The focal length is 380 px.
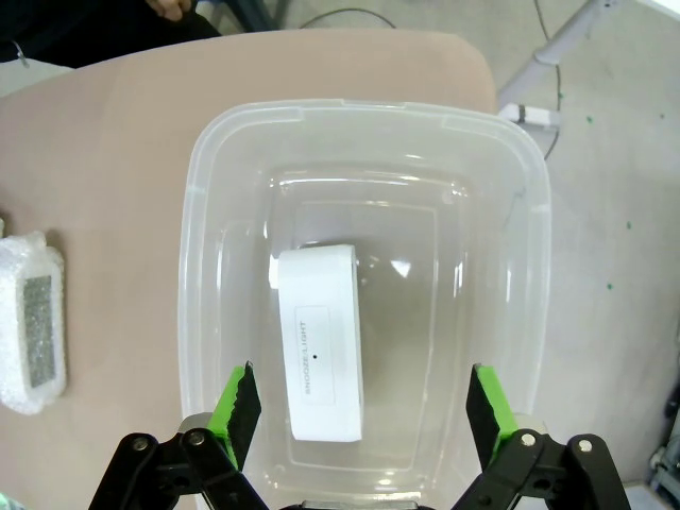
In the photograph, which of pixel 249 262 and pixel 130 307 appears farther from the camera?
pixel 130 307

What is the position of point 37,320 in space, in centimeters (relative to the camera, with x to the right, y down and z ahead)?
(-28.7, 5.4, 28.2)

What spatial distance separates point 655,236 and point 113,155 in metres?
1.694

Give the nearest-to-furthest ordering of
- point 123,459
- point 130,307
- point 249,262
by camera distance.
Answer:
point 123,459 < point 249,262 < point 130,307

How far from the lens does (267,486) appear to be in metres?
0.314

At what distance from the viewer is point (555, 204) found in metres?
1.190

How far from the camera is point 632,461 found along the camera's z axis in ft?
4.037

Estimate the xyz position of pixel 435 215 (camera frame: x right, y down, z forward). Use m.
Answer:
(0.075, -0.038, 0.300)

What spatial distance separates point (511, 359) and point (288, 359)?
5.59 inches

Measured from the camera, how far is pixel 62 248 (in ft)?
1.060

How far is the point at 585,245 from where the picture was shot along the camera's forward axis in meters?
1.193

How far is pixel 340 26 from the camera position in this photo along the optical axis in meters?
1.159

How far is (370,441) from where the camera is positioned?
315 millimetres

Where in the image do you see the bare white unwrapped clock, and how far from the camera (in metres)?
(319, 357), 0.238 metres

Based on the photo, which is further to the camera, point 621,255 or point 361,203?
point 621,255

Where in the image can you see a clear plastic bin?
[366,112]

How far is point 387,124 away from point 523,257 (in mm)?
114

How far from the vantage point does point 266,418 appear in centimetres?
31.9

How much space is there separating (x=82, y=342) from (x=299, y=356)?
0.255 m
